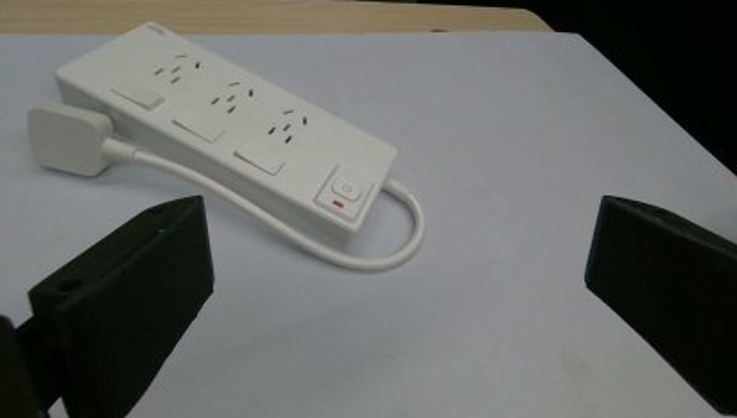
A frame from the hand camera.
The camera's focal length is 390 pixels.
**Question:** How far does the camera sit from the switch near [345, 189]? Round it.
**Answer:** Depth: 25 centimeters.

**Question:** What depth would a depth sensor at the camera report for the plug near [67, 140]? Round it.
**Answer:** Roughly 22 centimeters from the viewpoint.

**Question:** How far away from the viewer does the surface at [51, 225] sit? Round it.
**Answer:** Approximately 21 centimeters.

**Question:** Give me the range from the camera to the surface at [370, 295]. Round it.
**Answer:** 24 centimeters.

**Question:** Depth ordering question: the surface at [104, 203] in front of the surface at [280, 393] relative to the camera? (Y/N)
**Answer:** N.

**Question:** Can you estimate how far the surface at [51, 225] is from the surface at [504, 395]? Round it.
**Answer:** approx 27 centimeters

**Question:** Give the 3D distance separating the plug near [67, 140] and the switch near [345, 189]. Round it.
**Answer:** roughly 16 centimeters

